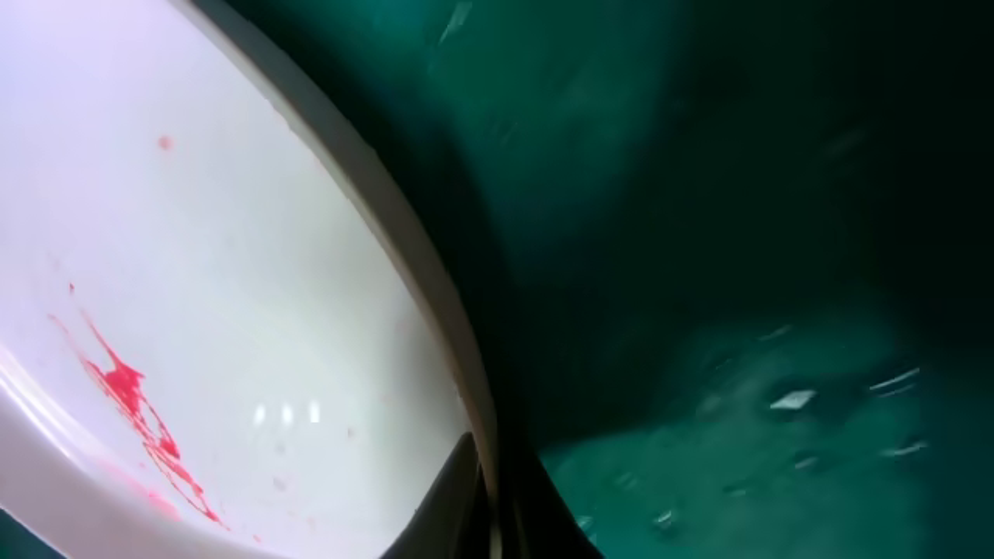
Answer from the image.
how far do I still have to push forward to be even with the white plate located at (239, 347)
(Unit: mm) 19 millimeters
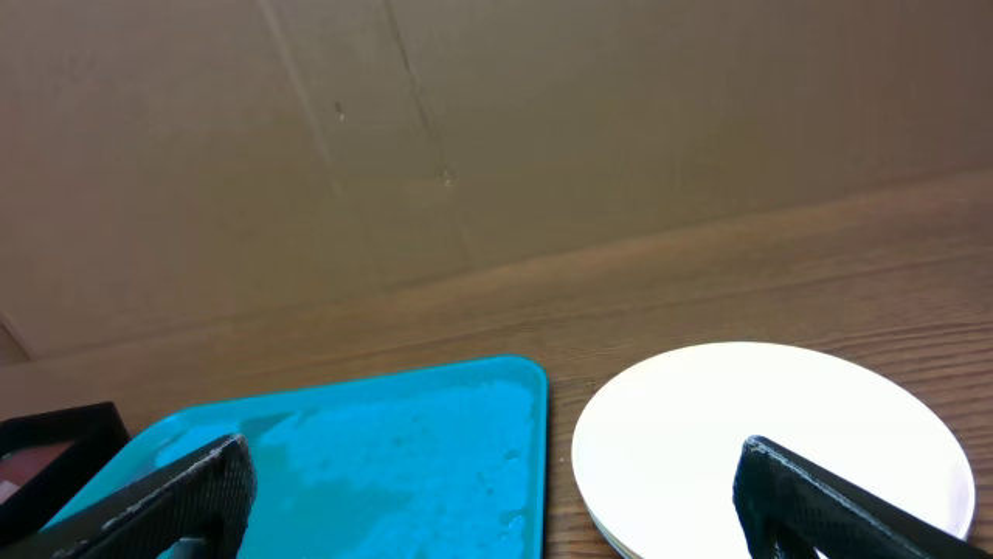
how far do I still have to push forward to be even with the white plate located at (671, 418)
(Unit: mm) 187 millimeters
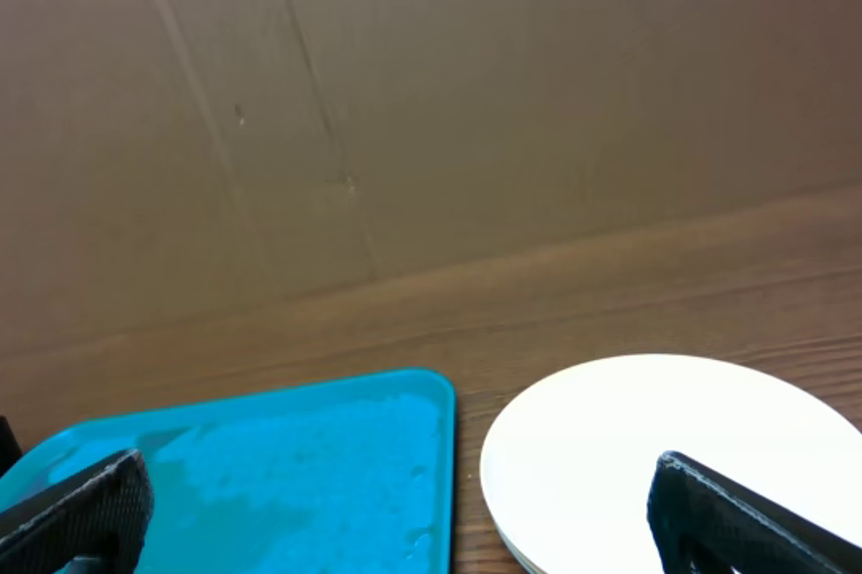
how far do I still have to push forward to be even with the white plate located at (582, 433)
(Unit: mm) 187 millimeters
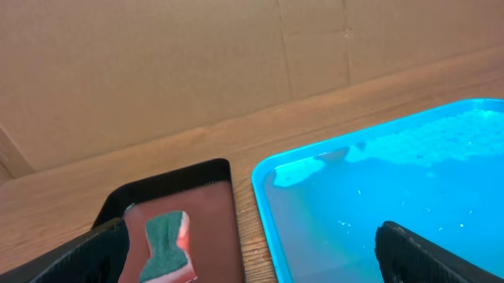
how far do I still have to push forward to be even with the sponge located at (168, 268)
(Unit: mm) 100 millimeters
